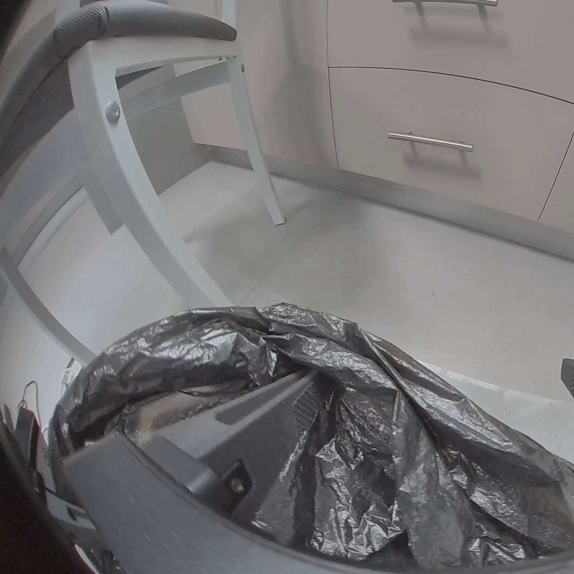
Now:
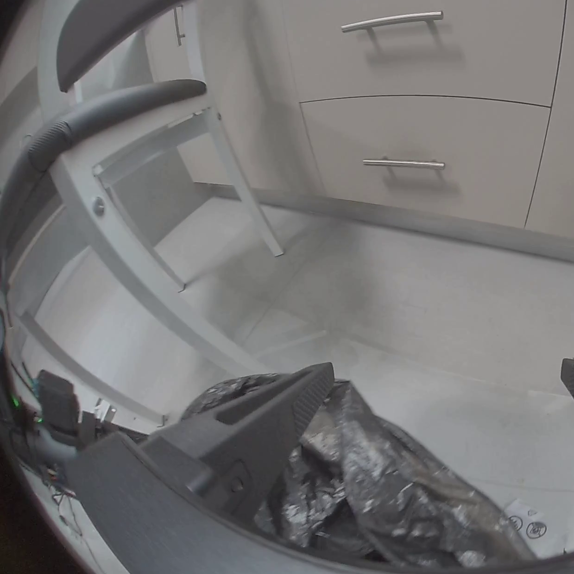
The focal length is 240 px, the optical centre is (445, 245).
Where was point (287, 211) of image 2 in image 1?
[291, 182]
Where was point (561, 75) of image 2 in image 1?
out of view
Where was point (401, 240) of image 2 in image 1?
[409, 222]
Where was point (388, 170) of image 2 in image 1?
[411, 146]
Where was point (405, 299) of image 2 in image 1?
[411, 279]
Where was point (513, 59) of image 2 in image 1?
[554, 57]
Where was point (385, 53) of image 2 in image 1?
[430, 30]
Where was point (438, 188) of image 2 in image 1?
[459, 171]
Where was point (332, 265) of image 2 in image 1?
[336, 239]
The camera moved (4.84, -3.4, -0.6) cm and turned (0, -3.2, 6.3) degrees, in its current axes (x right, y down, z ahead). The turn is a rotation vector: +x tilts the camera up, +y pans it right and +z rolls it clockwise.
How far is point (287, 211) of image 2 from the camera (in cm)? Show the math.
In image 1: (291, 182)
Lens distortion: too large to triangulate
Estimated depth ≈ 68.8 cm
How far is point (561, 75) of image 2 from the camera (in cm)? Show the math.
In image 1: out of view, so can't triangulate
Estimated depth ≈ 25.9 cm
